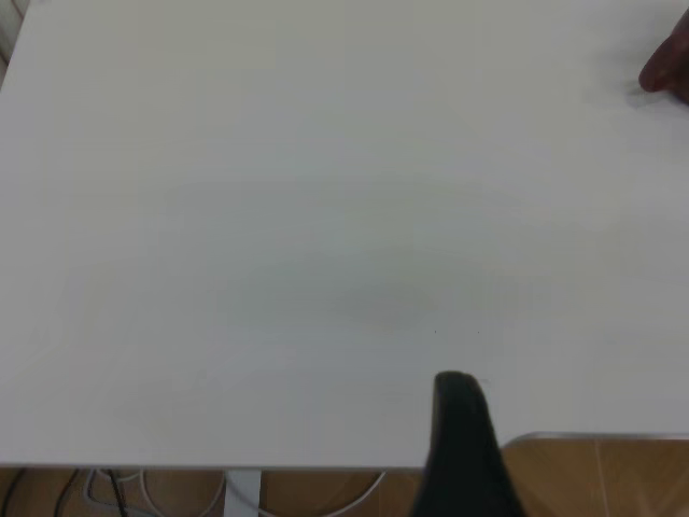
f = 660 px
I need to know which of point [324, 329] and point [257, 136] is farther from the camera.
Point [257, 136].
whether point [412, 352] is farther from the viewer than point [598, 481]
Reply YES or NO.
NO.
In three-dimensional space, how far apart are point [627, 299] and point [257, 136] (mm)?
Approx. 323 mm.
